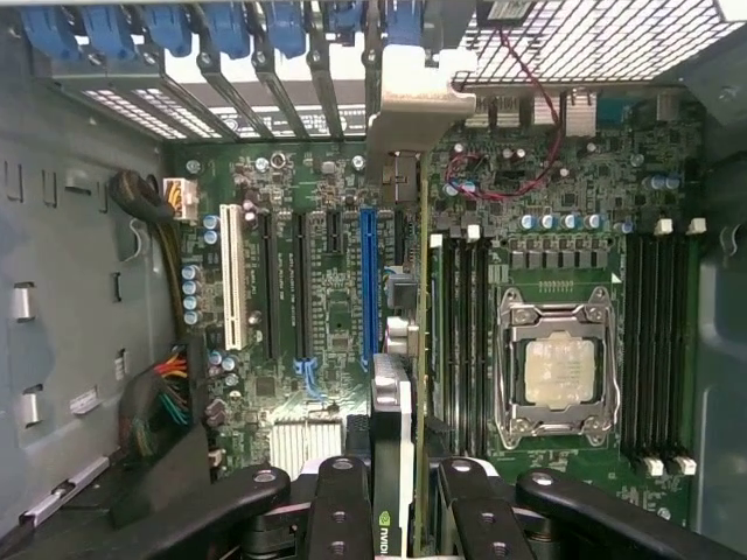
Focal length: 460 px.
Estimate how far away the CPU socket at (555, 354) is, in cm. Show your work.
True size ≈ 8.3 cm
Endpoints: (554, 303), (558, 434)
Apparent size = √((558 - 554)² + (434 - 303)²) = 131 px
Depth = focal length · true size / apparent size = 460 · 8.3 / 131 = 29.1 cm
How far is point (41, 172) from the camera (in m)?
0.17
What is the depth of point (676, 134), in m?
0.28
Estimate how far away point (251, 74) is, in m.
0.17
